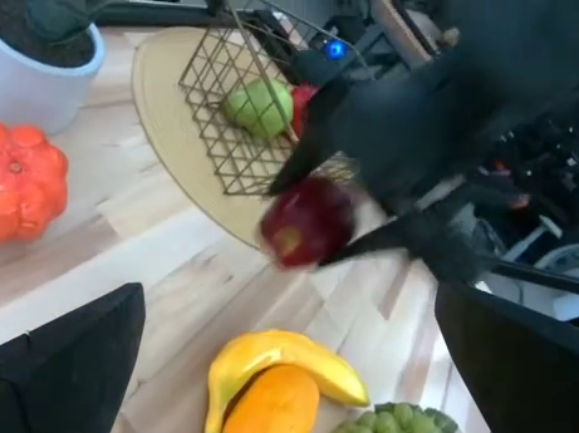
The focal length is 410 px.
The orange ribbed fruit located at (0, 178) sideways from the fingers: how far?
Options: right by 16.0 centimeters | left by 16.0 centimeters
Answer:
left by 16.0 centimeters
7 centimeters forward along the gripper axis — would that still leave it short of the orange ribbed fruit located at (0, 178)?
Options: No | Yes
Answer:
Yes
